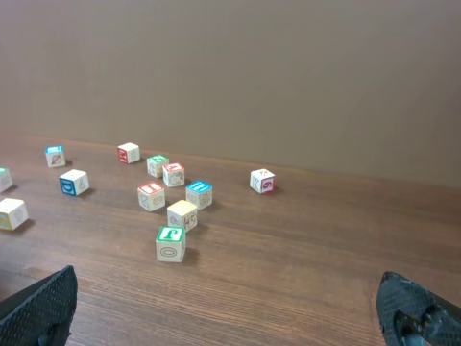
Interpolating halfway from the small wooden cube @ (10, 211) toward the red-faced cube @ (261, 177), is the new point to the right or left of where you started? right
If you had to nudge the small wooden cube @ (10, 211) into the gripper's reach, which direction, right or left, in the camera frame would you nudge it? right
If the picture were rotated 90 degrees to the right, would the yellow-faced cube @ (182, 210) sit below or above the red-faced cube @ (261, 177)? above
